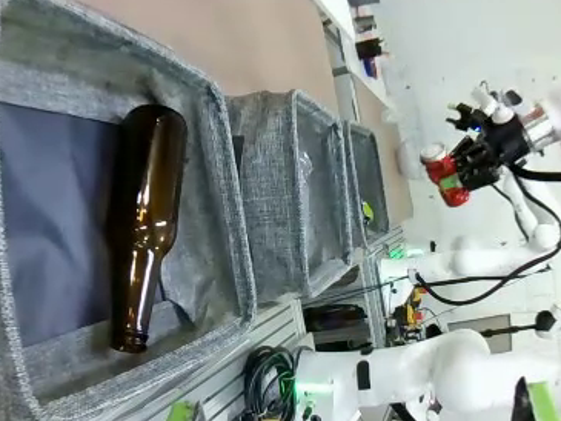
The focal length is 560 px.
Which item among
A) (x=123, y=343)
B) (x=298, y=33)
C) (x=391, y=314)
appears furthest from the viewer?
(x=391, y=314)

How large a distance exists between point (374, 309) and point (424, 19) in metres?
2.272

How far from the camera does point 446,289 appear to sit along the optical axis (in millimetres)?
2455

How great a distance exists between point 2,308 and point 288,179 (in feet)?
1.230

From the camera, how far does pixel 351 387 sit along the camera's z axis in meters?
1.033

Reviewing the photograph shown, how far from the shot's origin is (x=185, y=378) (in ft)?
2.400

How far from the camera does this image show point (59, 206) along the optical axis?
36.4 cm

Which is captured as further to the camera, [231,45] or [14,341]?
[231,45]

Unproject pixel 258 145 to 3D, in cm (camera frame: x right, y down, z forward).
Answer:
(-2.1, -6.5, 55.4)

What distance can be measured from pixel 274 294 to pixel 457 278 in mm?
1861

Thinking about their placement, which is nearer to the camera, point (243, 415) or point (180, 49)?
point (180, 49)

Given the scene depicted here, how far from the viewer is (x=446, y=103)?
345.6 centimetres

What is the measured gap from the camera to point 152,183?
0.414 metres

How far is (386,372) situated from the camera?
3.298 feet

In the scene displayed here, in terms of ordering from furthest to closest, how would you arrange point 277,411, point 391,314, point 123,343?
1. point 391,314
2. point 277,411
3. point 123,343

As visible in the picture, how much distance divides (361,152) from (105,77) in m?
0.770

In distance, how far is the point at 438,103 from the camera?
3.474 metres

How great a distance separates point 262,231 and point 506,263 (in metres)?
1.823

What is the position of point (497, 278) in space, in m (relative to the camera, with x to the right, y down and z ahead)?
(0.885, 0.267, 2.143)

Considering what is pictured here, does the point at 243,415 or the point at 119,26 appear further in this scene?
the point at 243,415

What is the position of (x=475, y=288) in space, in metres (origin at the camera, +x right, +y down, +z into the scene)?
(0.878, 0.337, 2.379)

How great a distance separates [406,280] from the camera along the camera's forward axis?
2146 mm

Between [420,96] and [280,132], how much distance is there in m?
3.173
